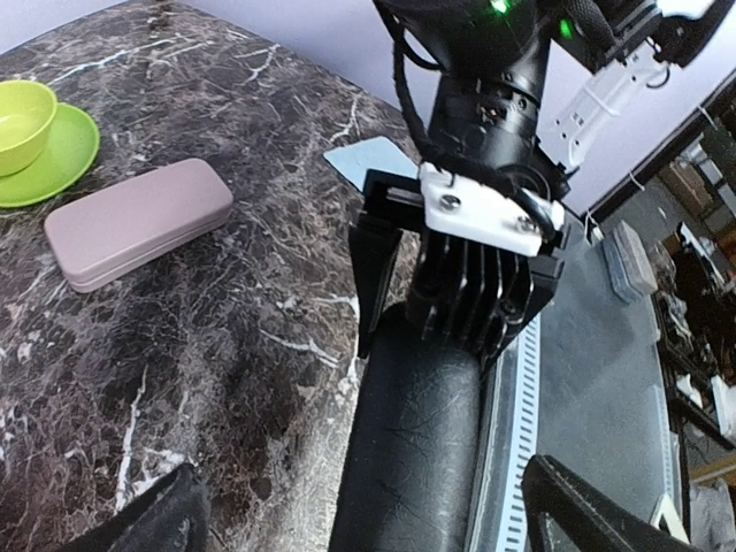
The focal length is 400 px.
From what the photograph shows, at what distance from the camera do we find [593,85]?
361 millimetres

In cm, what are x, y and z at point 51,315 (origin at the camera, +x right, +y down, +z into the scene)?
(-23.3, 2.9, 23.6)

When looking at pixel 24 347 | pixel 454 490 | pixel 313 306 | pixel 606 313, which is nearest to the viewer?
pixel 454 490

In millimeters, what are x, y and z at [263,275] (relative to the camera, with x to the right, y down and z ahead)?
(-84, -2, 344)

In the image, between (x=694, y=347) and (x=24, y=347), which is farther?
(x=694, y=347)

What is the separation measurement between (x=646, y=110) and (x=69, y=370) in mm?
883

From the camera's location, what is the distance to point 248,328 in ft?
1.017

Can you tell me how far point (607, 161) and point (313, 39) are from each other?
601 millimetres

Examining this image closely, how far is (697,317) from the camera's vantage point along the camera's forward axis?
8.298 ft

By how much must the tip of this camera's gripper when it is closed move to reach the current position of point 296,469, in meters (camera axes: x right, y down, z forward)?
(-0.048, 0.087, 0.172)

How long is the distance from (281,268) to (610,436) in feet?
1.553

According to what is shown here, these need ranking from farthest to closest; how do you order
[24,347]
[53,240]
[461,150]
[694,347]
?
[694,347] > [53,240] > [24,347] > [461,150]

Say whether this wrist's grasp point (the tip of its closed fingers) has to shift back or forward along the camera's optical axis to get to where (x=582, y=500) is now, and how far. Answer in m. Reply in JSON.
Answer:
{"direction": "back", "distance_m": 0.028}

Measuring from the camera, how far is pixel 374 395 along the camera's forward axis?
179mm

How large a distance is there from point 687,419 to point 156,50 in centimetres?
114.6

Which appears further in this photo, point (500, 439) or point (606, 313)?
point (606, 313)

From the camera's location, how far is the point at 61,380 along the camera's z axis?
0.714 feet

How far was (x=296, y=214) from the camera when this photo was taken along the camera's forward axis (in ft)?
1.316

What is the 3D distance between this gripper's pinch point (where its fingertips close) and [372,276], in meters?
0.112

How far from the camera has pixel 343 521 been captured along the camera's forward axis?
0.143 meters

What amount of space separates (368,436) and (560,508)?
0.337 feet

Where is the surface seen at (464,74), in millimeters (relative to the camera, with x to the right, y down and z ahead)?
(46, -89, 153)

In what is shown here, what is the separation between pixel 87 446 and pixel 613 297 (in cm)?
79.6

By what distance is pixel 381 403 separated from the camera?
6.84 inches

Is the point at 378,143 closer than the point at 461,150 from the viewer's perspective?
No

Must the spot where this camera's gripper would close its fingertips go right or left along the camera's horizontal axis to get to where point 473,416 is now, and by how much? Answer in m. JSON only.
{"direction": "right", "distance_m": 0.053}

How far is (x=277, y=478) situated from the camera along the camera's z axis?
254mm
